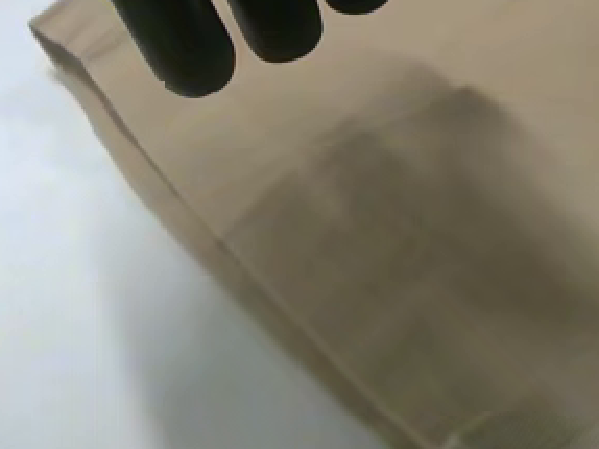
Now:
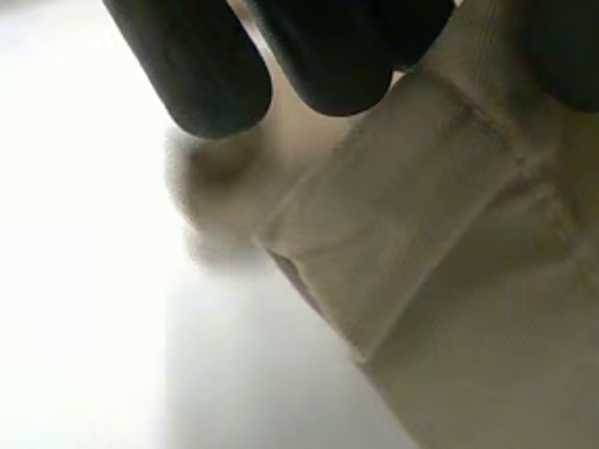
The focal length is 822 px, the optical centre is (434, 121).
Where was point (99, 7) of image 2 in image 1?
out of view
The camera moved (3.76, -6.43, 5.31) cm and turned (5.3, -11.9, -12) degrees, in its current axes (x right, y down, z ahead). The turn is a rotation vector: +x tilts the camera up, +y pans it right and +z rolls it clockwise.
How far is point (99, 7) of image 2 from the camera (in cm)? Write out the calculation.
Match in image 1: out of view, so can't triangulate
Estimated depth ≈ 63.6 cm
